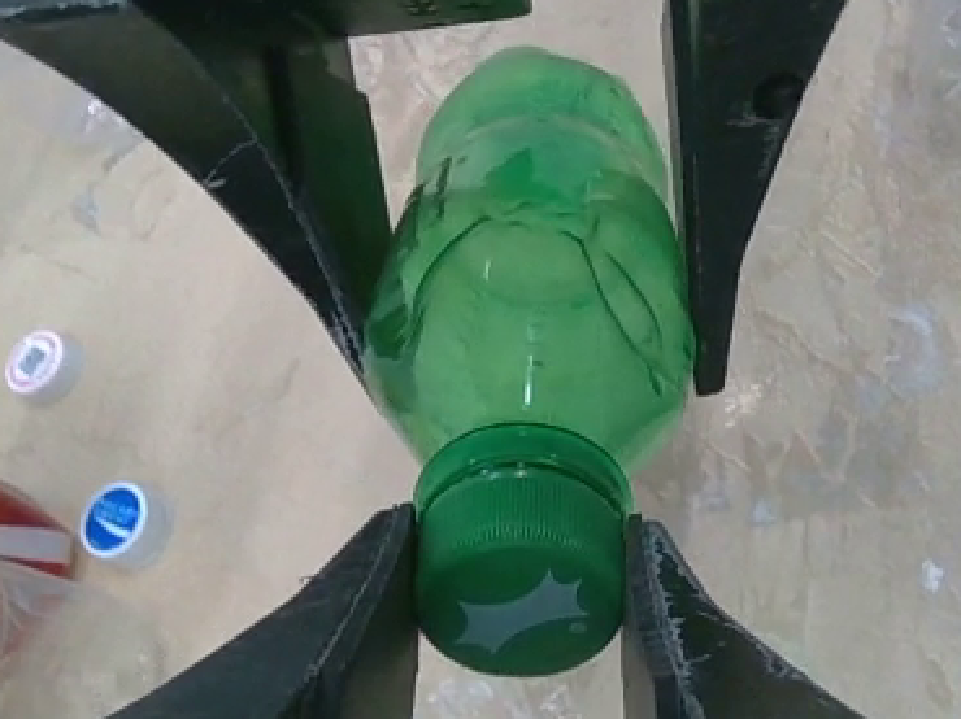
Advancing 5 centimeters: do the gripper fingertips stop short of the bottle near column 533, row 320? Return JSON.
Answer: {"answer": false}
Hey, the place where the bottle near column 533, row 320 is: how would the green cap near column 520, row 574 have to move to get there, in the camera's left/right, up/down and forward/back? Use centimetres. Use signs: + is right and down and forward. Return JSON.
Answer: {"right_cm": 0.0, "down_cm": -3.5, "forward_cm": 3.0}
